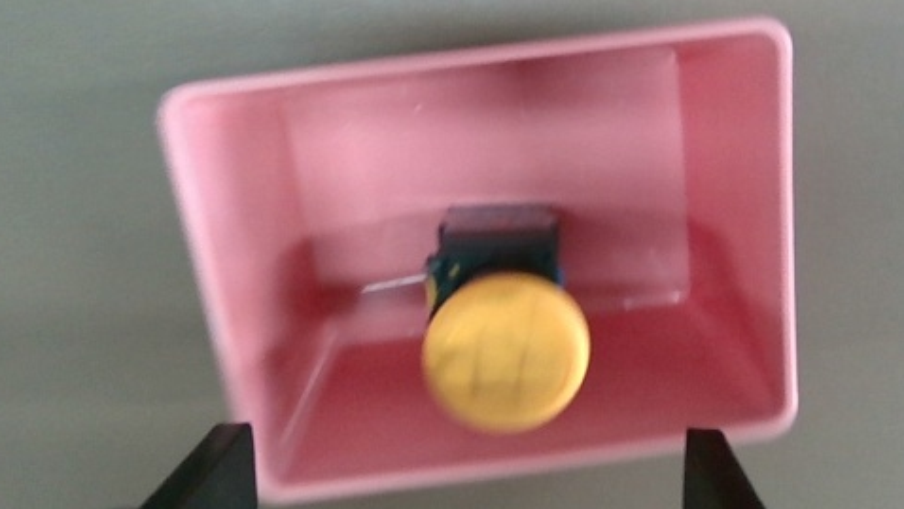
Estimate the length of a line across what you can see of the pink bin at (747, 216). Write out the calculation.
Physical size ≈ 14.5 cm
Opposite edges: (203, 298), (792, 223)
Apparent size = √((792 - 203)² + (298 - 223)²) = 594 px
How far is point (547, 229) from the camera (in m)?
0.213
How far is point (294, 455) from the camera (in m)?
0.205
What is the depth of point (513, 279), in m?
0.175
